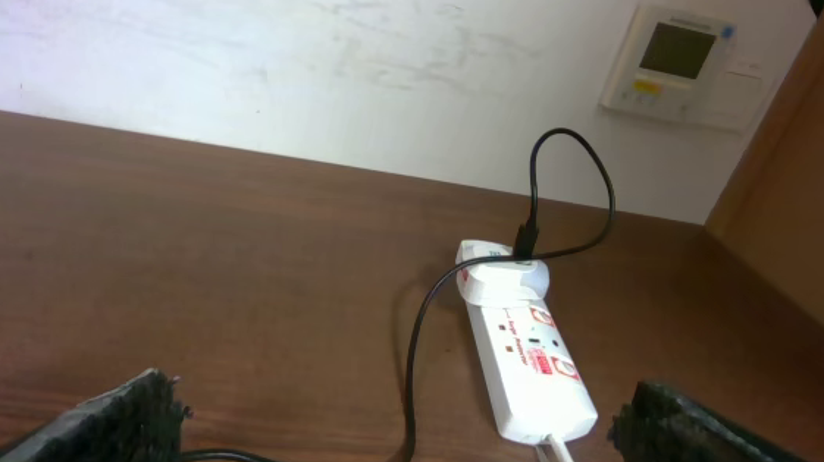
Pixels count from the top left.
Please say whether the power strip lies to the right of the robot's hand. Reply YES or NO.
YES
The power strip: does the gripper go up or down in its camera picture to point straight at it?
Down
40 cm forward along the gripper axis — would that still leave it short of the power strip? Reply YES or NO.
NO
